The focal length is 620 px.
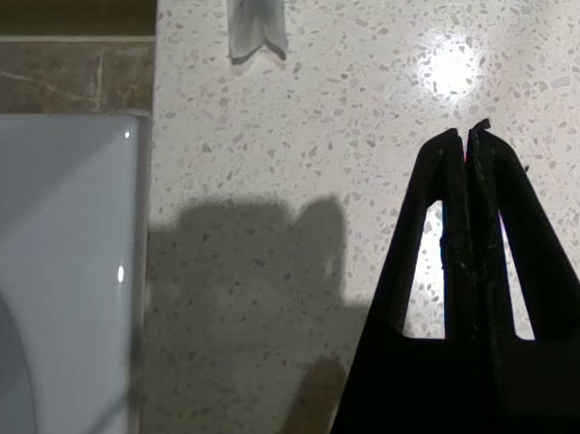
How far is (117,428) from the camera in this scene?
0.545 metres

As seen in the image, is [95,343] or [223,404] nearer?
[223,404]

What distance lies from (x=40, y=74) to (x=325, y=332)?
43.2 cm

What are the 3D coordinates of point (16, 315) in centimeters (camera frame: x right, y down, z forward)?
(-22.1, 8.1, 56.3)

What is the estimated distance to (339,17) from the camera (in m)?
0.318

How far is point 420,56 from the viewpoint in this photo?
313 mm

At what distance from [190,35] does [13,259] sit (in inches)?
12.76

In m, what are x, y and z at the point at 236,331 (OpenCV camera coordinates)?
(-0.024, 0.056, 0.312)

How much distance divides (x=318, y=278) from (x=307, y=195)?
0.138 ft

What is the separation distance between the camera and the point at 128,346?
547 mm

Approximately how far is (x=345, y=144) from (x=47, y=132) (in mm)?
351

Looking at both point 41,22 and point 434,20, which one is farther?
point 41,22

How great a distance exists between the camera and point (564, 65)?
0.304 m

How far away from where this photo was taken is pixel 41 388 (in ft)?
1.824

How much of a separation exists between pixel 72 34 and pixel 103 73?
44mm

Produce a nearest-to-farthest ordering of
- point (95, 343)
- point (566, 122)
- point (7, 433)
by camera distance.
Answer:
point (566, 122) < point (95, 343) < point (7, 433)

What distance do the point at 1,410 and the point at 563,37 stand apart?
95.0cm

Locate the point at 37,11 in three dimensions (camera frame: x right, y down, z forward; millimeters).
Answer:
(-208, -174, 551)

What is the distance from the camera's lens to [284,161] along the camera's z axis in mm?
316

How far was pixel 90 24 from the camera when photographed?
1.888 ft

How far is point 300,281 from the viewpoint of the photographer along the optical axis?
1.018 ft

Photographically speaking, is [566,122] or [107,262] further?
[107,262]

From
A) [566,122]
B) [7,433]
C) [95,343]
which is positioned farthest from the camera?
[7,433]
